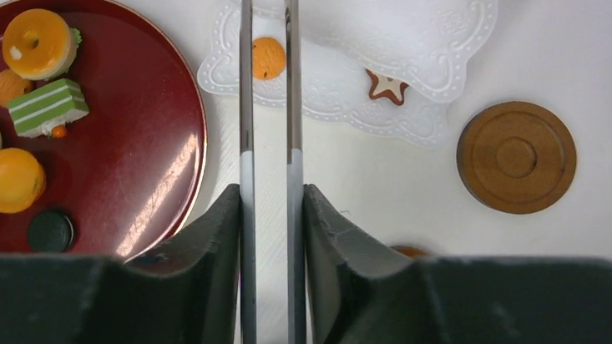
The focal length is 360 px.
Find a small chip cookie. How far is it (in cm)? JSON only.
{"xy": [269, 53], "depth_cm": 36.2}
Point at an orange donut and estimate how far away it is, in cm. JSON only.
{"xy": [40, 44], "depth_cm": 34.5}
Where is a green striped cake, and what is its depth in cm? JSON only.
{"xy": [53, 106], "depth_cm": 34.4}
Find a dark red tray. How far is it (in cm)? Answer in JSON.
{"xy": [123, 167], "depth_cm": 36.8}
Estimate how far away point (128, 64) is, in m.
0.373
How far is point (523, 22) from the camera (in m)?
0.361
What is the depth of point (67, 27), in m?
0.349
